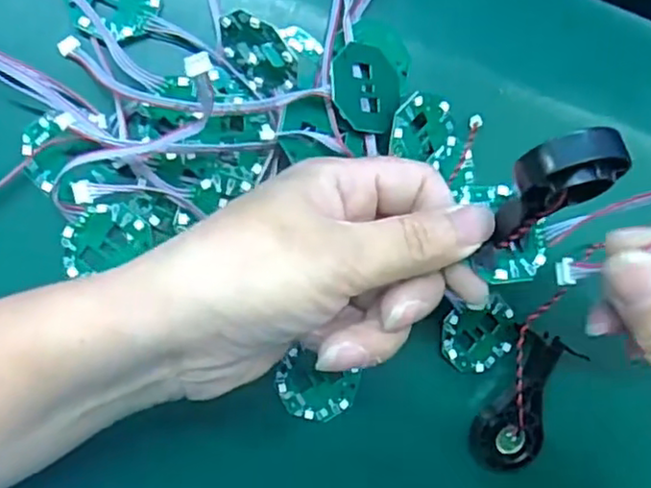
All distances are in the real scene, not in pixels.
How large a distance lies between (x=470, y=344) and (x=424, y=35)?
133 millimetres

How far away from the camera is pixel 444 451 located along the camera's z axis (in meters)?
0.290

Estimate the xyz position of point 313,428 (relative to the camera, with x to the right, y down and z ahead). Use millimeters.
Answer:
(-5, 77, 279)

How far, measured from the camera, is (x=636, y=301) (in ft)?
0.596

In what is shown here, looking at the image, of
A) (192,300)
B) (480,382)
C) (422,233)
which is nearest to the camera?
(192,300)

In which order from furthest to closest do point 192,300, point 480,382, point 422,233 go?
point 480,382
point 422,233
point 192,300

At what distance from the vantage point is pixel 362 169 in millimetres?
221

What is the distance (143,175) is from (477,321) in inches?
5.95

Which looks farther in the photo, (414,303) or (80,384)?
(414,303)

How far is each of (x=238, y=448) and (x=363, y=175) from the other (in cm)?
13.2

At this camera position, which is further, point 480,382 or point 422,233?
point 480,382

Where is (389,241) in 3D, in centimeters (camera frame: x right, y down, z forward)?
(1.9, -0.1, 20.2)

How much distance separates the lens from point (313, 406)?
0.278 metres

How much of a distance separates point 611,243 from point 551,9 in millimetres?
145

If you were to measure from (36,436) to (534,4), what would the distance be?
0.253 m

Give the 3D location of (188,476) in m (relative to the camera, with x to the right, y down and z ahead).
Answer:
(-0.057, 0.097, 0.278)

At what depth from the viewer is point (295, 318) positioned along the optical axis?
195 mm

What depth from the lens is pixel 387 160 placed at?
22.5cm

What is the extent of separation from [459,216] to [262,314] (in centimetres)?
7.1

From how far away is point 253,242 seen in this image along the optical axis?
0.192 meters

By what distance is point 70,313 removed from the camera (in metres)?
0.188

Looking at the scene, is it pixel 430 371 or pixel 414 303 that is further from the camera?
pixel 430 371

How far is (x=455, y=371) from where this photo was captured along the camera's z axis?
0.941 ft
